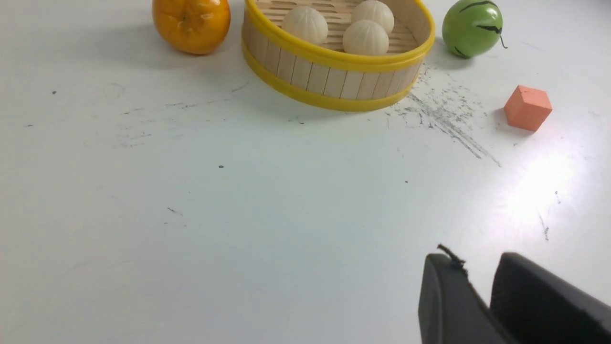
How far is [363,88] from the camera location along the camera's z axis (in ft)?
1.50

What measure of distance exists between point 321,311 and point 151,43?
1.166 feet

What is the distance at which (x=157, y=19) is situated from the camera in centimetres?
44.9

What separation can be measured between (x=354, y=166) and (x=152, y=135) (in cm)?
19.2

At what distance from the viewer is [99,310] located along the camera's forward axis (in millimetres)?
287

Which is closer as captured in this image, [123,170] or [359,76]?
[123,170]

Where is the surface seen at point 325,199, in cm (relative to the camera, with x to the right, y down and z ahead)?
(1.6, 2.0, 38.5)

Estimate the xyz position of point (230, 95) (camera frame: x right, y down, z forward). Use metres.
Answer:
(-0.082, -0.087, 0.456)

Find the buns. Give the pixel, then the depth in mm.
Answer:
(305, 24), 465 mm

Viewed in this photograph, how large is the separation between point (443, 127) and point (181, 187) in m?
0.29

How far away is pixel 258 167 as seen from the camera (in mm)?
397

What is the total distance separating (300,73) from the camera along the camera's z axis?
0.45 meters

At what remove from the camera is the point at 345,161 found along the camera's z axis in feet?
1.38

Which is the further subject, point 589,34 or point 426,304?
point 589,34

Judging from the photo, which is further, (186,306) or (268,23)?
(268,23)

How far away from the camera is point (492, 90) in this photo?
0.56 meters

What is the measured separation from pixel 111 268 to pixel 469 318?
11.11 inches

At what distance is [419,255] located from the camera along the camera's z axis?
0.36 m
